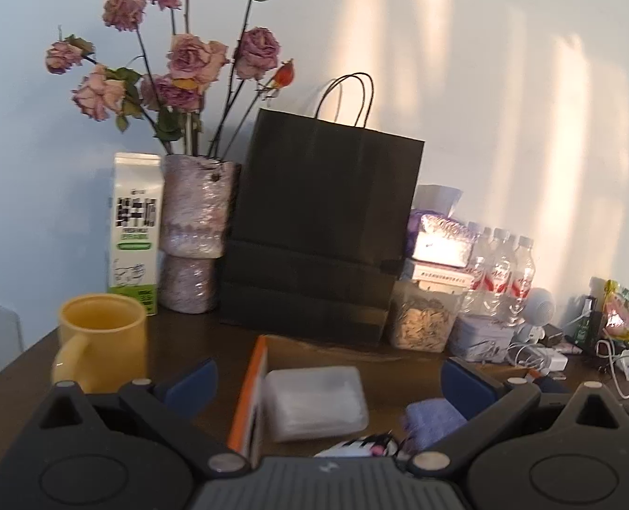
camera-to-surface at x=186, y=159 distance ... 46.2cm
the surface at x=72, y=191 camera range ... 58.4cm
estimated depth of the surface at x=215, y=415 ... 30.4cm
